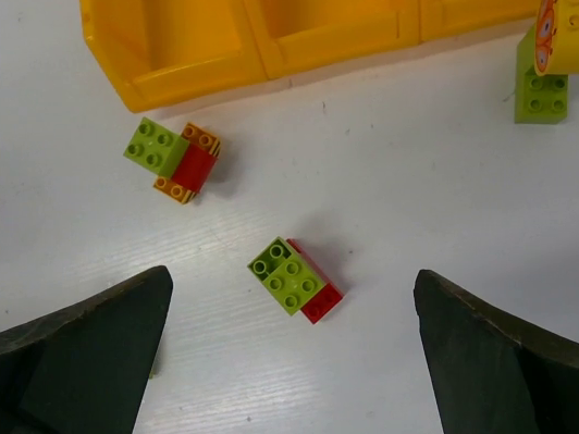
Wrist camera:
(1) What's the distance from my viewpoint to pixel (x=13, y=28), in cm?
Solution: About 41.8 centimetres
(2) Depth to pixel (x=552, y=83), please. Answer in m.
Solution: About 0.304 metres
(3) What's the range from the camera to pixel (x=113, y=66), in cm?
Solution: About 32.8 centimetres
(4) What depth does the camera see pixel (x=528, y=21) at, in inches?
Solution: About 13.1 inches
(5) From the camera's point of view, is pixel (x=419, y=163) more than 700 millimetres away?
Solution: No
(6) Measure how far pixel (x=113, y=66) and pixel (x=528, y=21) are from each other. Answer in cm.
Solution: About 32.4 centimetres
